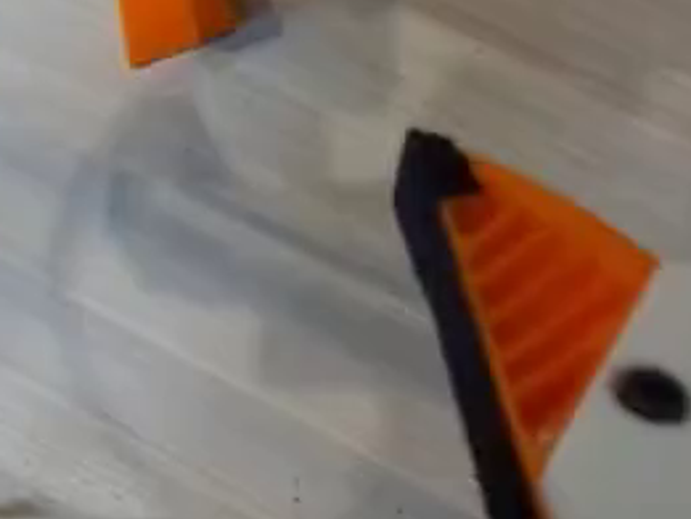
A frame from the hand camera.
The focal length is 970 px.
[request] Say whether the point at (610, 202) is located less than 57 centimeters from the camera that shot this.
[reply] Yes.
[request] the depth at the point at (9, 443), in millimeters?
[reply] About 357 millimeters.
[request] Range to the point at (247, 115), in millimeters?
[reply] About 324 millimeters.
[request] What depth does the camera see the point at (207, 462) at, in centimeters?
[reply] About 35.7 centimeters.
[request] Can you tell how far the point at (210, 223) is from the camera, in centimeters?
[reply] About 33.4 centimeters.
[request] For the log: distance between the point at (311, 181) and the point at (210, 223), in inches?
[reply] About 1.5 inches.
